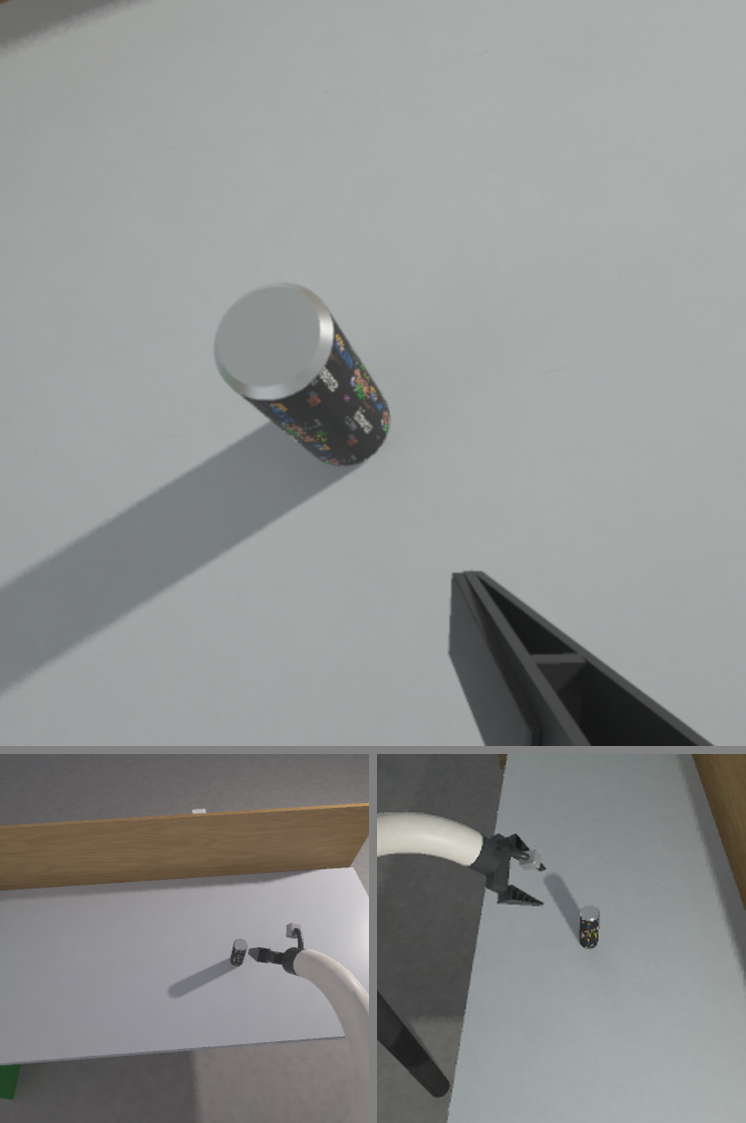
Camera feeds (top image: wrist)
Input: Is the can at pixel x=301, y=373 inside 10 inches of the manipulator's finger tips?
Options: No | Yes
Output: Yes
